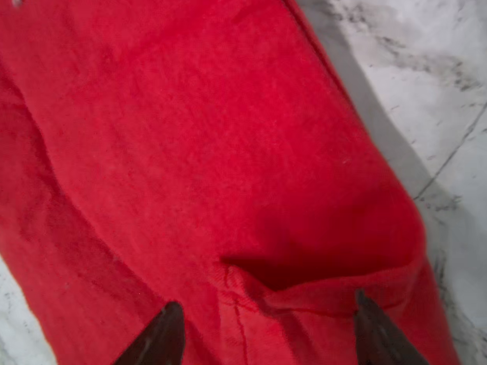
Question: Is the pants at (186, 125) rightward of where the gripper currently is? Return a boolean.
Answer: false

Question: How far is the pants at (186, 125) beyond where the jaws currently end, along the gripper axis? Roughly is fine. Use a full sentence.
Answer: In the pointing direction, the distance still to close between the jaws and the pants at (186, 125) is 6 cm.

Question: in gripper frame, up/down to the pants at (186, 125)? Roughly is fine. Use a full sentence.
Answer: The up/down move of the end effector in its own frame that lines it up with the pants at (186, 125) is 5 cm up.

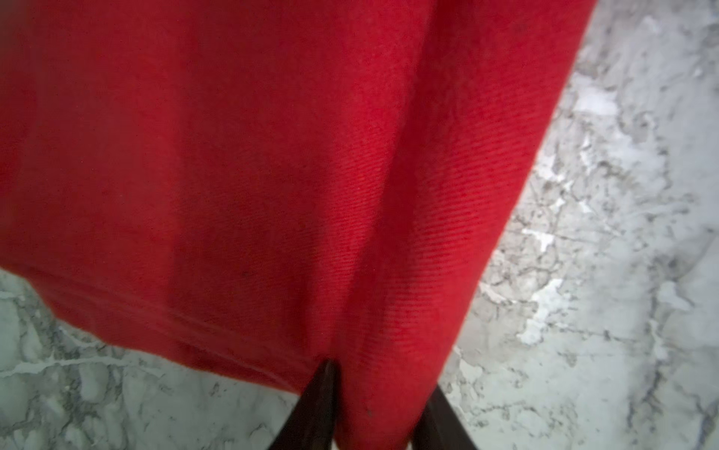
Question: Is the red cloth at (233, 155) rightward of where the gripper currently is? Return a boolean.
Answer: false

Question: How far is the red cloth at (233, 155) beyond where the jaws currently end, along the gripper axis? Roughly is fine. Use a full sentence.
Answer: In the pointing direction, the distance still to close between the jaws and the red cloth at (233, 155) is 3 cm.

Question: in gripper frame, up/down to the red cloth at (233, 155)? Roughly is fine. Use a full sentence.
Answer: The up/down move of the end effector in its own frame that lines it up with the red cloth at (233, 155) is 7 cm up.

